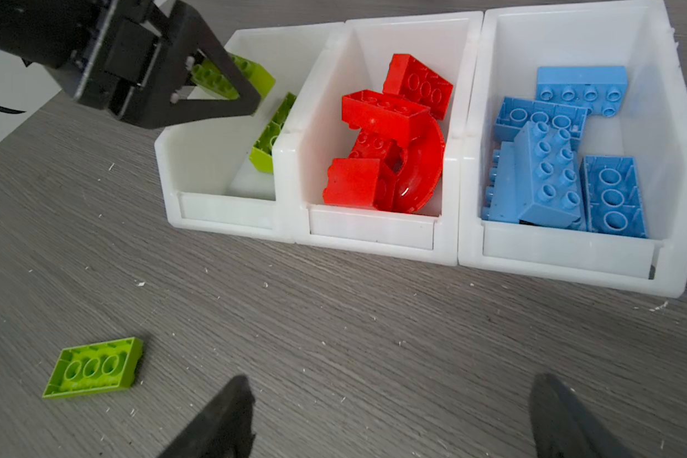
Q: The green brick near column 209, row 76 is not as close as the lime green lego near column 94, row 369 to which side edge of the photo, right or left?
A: left
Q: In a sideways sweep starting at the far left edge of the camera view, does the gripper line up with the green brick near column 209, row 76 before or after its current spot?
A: before
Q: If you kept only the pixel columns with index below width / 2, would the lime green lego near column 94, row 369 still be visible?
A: yes
